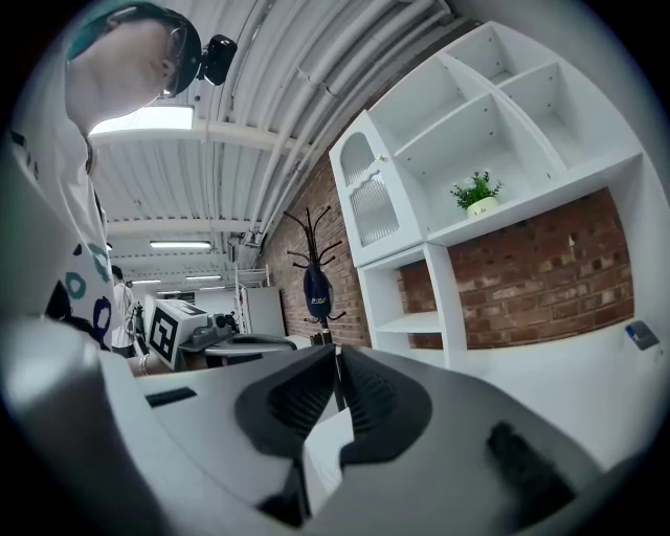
How far are the surface at column 253, row 183 and the surface at column 294, row 269 from each other? No need to be exact.

1.5 metres

How far from the camera would you say the surface at column 432, row 274 is? No need to be exact.

0.4 metres

Which is at a greater distance from the camera, the surface at column 336, row 195 or the surface at column 377, row 173?

the surface at column 336, row 195

The surface at column 294, row 269 — depth? No need to be exact.

2.1 metres

How much further from the lens than the surface at column 360, row 300 is the surface at column 253, row 183? No need to be exact.

1.0 metres

